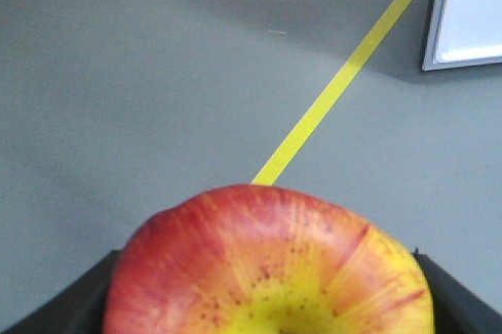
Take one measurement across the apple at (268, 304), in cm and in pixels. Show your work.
Actual span ≈ 6.2 cm
Edges: (106, 304), (431, 304)
Apparent span = 431 - 106 = 325 px
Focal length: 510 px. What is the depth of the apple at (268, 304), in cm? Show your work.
Depth = focal length * actual span / apparent span = 510 * 6.2 / 325 = 9.7 cm
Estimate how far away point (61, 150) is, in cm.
150.6
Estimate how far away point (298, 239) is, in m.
0.10
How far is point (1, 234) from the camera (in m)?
1.34
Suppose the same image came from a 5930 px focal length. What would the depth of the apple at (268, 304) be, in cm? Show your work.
Depth = focal length * actual span / apparent span = 5930 * 6.2 / 325 = 113.1 cm
